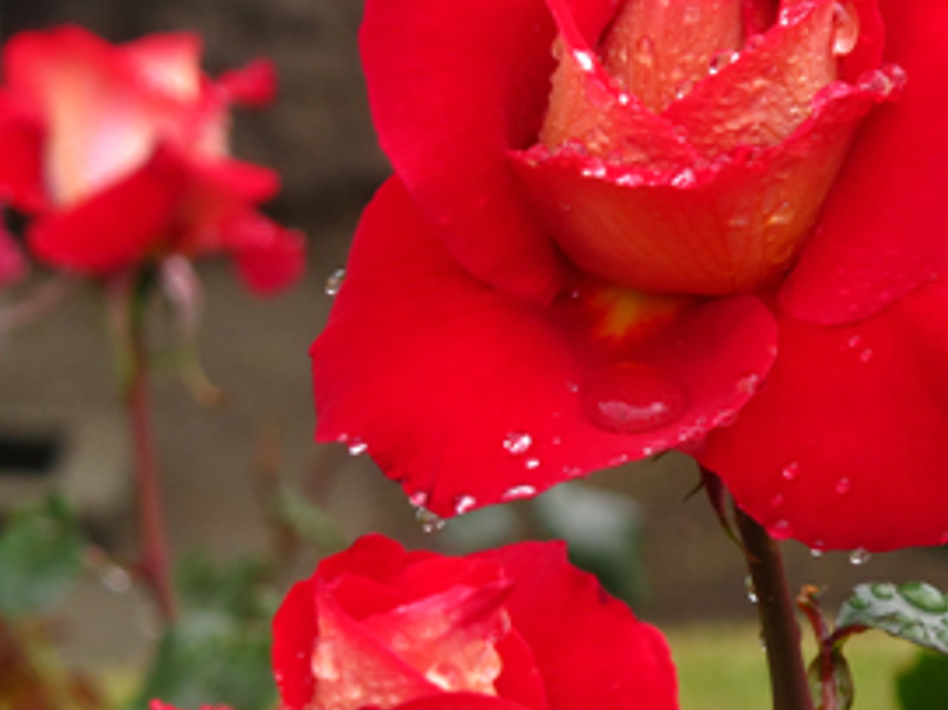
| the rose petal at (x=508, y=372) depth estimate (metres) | 0.485 |
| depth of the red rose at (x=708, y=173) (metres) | 0.469 |
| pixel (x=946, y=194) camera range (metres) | 0.467 |
